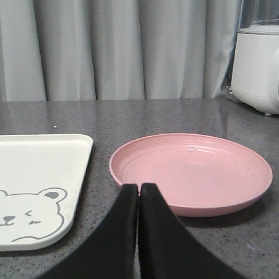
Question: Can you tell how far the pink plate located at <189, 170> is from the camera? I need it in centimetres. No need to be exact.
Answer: 41 centimetres

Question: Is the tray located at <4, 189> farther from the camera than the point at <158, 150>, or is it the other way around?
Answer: The point at <158, 150>

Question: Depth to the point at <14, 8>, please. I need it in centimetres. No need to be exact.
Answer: 70 centimetres

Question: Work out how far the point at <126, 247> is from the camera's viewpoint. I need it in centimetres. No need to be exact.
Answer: 7 centimetres

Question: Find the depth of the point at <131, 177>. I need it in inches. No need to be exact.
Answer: 16 inches

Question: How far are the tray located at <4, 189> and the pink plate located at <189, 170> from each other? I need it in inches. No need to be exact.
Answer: 9 inches

